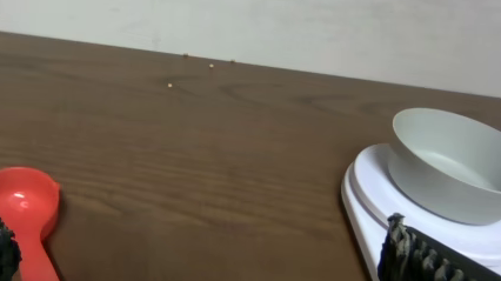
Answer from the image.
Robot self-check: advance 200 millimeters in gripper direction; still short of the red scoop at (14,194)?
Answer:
nope
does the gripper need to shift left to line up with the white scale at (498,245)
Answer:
nope
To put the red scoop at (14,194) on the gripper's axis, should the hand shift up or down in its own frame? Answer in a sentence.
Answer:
Go down.
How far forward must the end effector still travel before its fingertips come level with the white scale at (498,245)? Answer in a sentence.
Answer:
It's 142 millimeters.
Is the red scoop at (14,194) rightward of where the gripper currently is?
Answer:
nope
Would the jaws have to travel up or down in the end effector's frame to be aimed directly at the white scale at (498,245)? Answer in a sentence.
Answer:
Go down.
